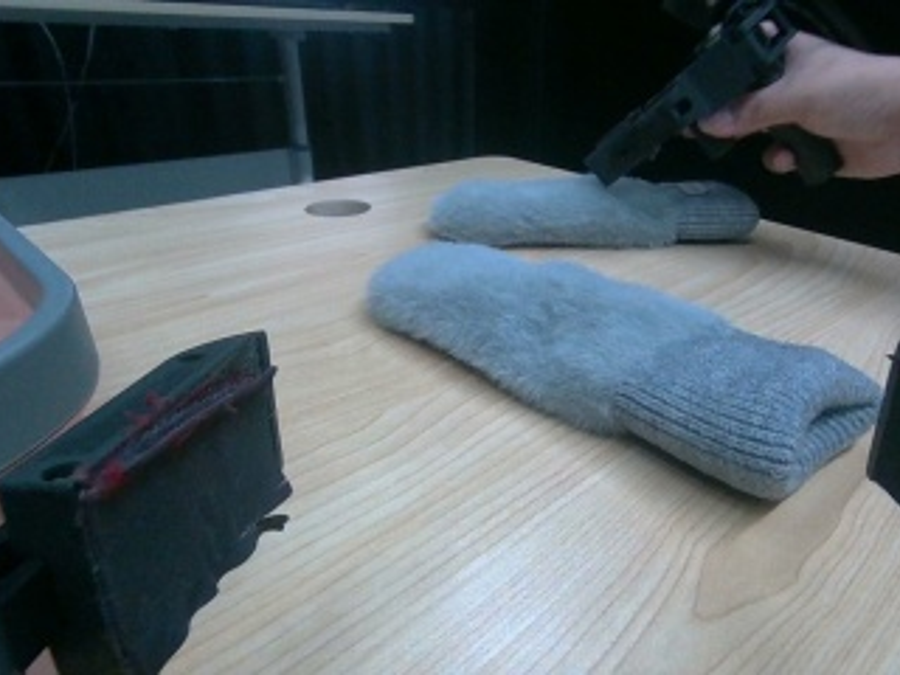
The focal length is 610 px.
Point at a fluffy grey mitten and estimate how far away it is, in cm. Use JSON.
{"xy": [620, 358], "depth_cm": 22.4}
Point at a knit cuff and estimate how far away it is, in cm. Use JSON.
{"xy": [752, 403], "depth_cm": 18.7}
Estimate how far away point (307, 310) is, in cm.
30.9
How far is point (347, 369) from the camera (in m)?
0.260
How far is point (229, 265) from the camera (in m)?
0.359
